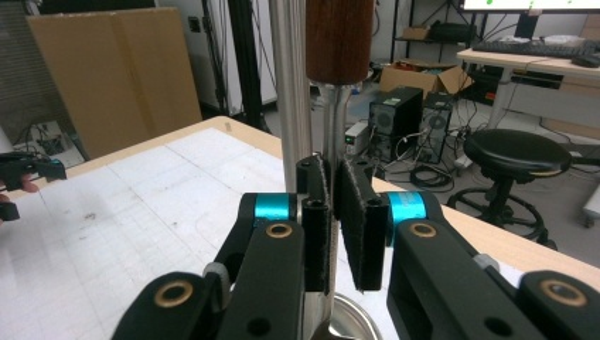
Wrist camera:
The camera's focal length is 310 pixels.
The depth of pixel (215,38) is 161.5 cm.
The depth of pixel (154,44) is 188.8 cm.
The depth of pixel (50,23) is 154.2 cm.
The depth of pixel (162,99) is 203.9 cm.
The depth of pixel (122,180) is 60.9 cm.
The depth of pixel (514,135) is 116.8 cm.
